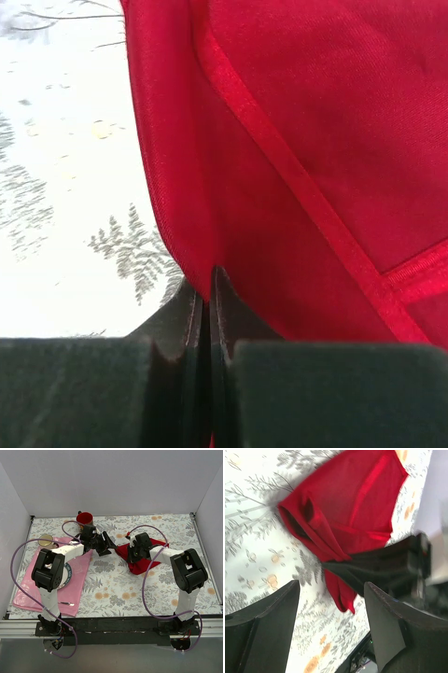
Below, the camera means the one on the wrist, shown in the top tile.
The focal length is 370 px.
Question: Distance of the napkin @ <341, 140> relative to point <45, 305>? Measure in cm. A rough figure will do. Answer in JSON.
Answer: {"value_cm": 16}

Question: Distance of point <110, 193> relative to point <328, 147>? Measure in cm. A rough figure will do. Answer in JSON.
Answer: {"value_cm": 9}

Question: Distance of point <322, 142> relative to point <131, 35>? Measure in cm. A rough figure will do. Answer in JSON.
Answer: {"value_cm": 8}

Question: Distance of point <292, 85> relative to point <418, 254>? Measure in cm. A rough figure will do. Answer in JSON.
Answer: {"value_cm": 7}

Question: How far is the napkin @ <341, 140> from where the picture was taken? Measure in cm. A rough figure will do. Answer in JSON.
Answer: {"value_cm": 13}

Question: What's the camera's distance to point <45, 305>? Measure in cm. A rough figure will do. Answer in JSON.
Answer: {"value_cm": 18}

